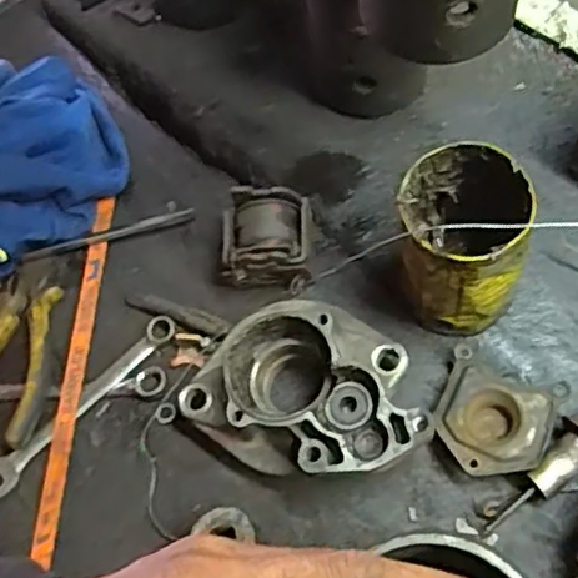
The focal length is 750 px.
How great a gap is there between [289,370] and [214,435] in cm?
6.7

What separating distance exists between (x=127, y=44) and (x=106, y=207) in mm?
174

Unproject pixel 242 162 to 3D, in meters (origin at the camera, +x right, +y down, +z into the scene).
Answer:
(-0.036, -0.099, 0.587)

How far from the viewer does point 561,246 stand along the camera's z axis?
49.9 centimetres

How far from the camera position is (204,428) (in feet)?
1.544

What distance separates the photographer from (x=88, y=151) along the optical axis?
1.811ft

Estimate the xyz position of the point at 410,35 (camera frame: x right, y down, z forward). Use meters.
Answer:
(0.064, -0.135, 0.384)

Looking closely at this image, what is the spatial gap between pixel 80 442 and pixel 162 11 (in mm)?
361

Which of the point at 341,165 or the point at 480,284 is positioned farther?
the point at 341,165

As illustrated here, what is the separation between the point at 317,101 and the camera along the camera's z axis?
0.583m

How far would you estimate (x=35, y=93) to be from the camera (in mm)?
547

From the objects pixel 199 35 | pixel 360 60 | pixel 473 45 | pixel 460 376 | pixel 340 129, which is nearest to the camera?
pixel 473 45

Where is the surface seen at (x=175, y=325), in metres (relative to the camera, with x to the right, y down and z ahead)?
(-0.075, 0.023, 0.520)

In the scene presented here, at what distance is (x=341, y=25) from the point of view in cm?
49.1

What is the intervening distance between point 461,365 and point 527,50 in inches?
10.97

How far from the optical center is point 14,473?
489 millimetres

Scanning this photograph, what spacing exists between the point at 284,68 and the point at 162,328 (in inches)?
9.24

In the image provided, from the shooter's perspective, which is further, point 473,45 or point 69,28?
point 69,28

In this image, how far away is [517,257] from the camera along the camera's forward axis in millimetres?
409

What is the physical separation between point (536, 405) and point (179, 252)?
269mm

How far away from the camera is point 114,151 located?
22.73 inches

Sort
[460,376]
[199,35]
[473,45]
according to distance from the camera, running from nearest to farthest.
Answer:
[473,45] → [460,376] → [199,35]
